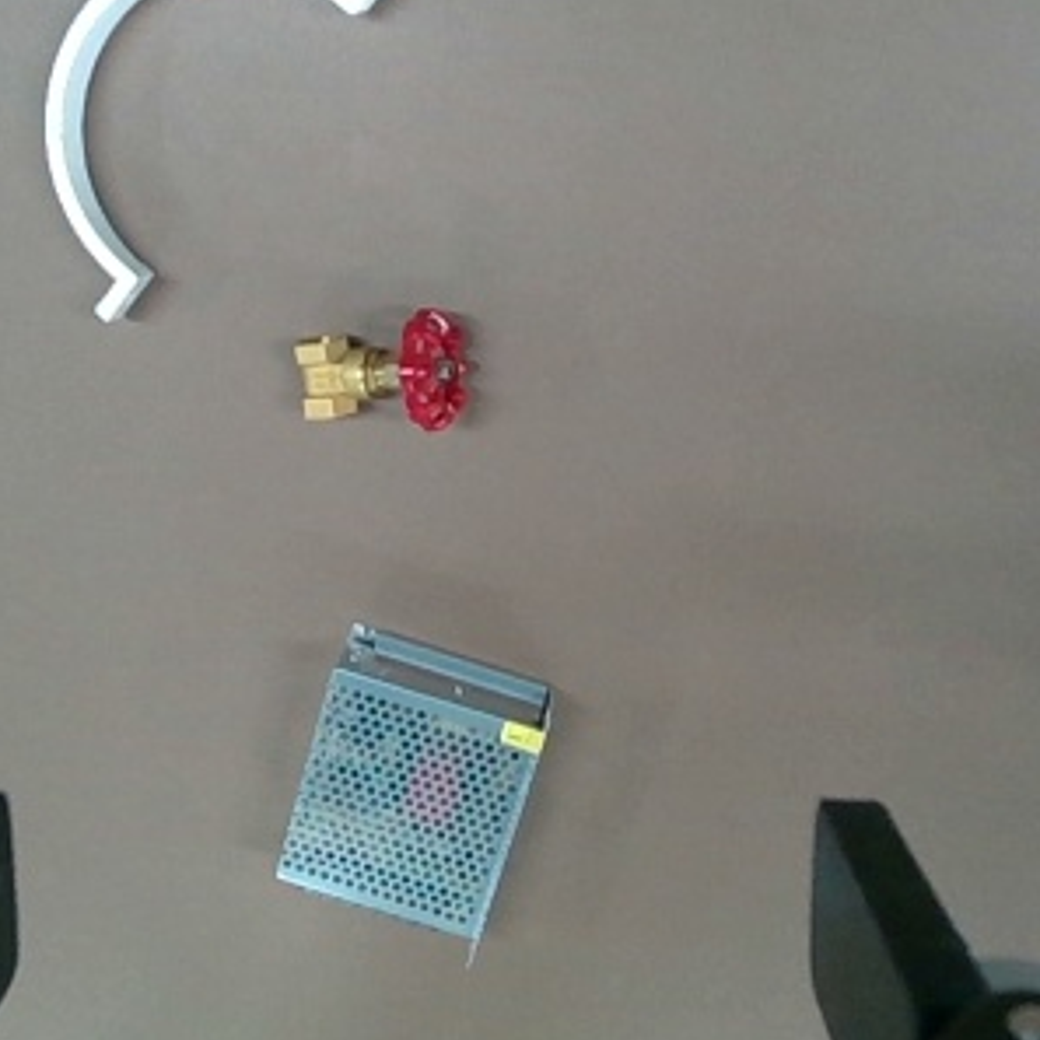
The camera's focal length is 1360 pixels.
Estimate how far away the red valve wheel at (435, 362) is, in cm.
57.1
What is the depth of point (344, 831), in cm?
62.2
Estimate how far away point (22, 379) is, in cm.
63.2
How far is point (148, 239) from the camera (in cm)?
61.5
